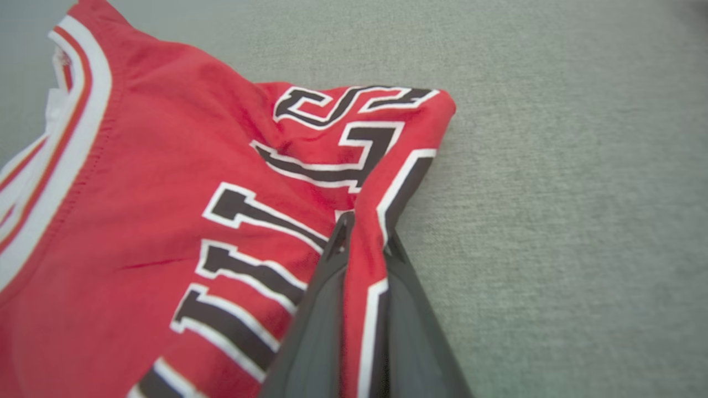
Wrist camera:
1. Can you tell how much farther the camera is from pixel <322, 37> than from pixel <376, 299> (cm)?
about 12.8 centimeters
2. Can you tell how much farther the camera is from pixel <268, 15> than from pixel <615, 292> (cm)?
about 15.3 centimeters
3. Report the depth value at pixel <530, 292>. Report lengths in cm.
about 8.9 centimeters
